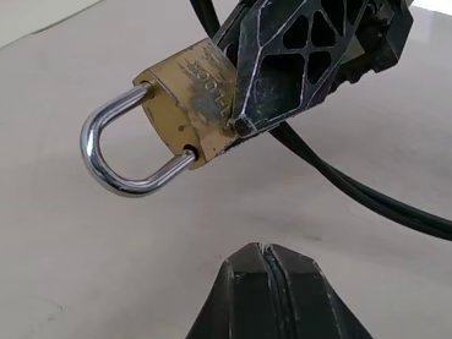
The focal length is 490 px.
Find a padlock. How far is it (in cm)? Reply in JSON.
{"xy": [184, 93], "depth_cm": 10.2}
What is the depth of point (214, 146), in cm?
10.6
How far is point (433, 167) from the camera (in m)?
0.33
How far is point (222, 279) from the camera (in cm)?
8.9
